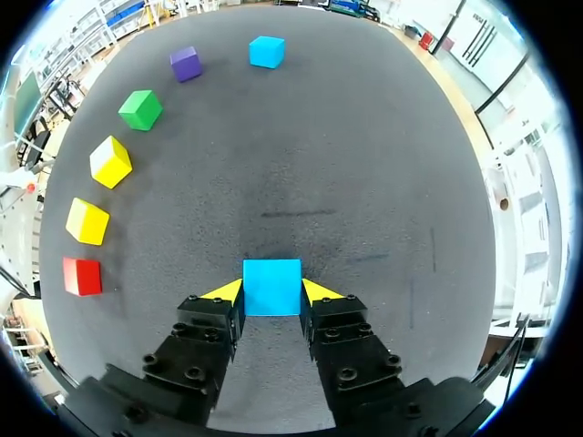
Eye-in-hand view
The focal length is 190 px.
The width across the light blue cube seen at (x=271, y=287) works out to 3 centimetres.
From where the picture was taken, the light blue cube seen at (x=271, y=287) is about 9 centimetres away.
